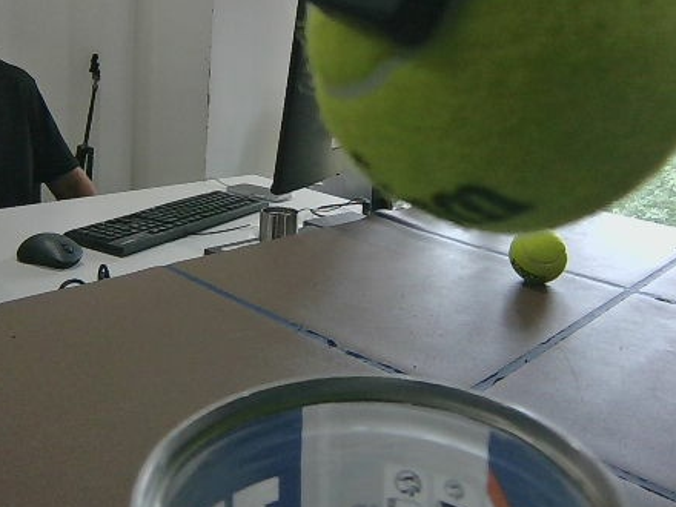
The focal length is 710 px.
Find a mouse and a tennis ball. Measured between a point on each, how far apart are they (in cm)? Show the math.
Mouse: at (45, 249), depth ≈ 110.9 cm
Tennis ball: at (558, 80), depth ≈ 11.0 cm
Gap in the image plane ≈ 47.5 cm
Depth gap = 110.9 - 11.0 = 99.9 cm
Distance = √(gap in the image plane² + depth gap²) = √(47.5² + 99.9²) = 110.6 cm
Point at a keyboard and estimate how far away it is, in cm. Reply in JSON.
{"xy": [123, 234], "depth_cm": 123.6}
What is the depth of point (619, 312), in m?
0.789
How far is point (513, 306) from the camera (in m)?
0.788
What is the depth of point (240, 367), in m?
0.601
